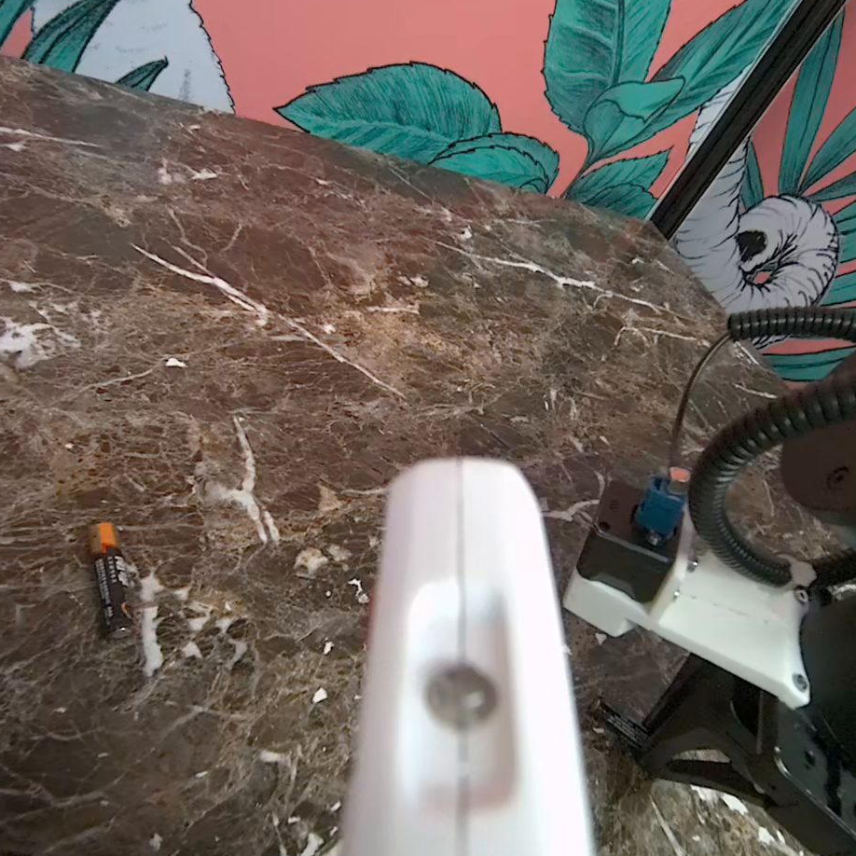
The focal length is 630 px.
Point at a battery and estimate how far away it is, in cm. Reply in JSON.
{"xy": [117, 575], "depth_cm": 23.5}
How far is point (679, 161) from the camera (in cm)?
82.3
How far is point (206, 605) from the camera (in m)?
0.255
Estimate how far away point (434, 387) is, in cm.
40.8
